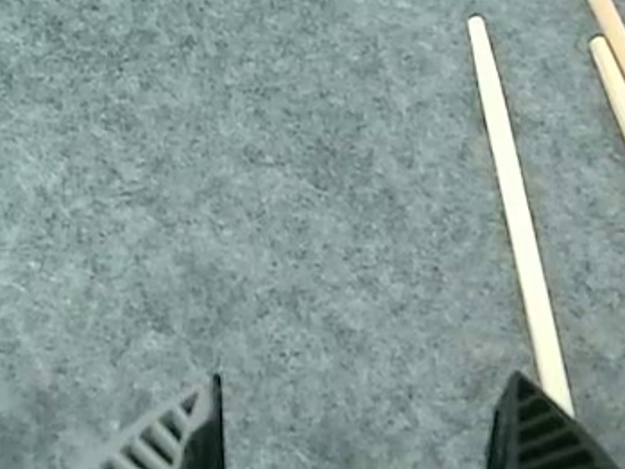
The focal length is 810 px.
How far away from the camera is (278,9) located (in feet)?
0.687

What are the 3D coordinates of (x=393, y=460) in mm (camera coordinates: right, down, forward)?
(16, 45, 159)

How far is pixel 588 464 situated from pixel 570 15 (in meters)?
0.155

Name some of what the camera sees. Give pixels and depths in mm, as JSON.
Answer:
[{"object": "single chopstick", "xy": [513, 208], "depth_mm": 190}]

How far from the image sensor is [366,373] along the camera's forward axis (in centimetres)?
16.7

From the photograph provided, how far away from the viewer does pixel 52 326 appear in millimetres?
161

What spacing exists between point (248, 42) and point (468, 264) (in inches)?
3.01

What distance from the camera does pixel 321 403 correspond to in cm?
16.2

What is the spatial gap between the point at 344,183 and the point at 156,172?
43mm

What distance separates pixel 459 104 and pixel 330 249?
0.176ft

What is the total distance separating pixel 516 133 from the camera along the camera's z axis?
0.203m

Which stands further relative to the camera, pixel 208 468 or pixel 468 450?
pixel 468 450

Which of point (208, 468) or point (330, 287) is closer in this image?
point (208, 468)

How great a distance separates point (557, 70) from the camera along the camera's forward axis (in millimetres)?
215

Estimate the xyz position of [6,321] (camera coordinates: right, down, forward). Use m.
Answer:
(-0.061, 0.017, 0.160)

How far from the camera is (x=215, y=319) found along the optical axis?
0.167 metres

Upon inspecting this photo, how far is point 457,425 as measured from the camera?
6.50 inches
